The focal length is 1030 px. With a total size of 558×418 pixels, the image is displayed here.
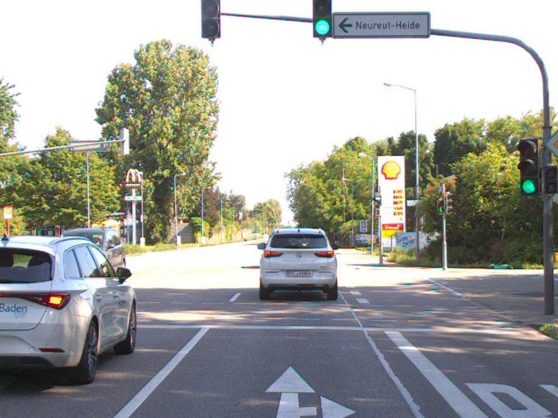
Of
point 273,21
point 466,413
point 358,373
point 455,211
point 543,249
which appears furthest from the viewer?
point 455,211

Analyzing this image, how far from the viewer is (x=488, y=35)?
20.9 metres

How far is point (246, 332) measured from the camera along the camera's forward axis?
625 inches

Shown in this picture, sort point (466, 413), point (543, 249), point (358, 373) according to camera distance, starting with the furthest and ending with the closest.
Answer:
point (543, 249) > point (358, 373) > point (466, 413)

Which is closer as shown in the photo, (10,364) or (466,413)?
(466,413)

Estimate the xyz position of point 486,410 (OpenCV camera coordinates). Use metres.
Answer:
(1.85, 1.71, 9.05)

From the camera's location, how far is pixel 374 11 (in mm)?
20879

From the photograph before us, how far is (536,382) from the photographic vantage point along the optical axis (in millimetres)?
10961

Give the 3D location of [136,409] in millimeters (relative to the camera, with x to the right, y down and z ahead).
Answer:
(-1225, 1649, 8890)

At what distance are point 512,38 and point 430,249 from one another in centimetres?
3040

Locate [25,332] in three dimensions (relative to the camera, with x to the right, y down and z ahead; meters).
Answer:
(-2.33, 1.08, 9.55)

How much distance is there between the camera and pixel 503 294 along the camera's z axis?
26.3m

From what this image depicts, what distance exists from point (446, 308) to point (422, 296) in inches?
160

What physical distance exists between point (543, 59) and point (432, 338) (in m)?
7.93

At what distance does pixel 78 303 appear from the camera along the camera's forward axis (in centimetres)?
1010

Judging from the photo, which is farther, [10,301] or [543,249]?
[543,249]

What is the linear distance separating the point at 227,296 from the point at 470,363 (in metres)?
12.7

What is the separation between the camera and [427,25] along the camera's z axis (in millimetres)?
20815

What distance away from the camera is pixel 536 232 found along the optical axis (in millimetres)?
45875

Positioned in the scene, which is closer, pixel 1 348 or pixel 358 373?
pixel 1 348

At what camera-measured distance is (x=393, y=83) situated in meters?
50.7

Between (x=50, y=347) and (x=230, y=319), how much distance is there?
850 cm

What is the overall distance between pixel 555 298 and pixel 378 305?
558cm
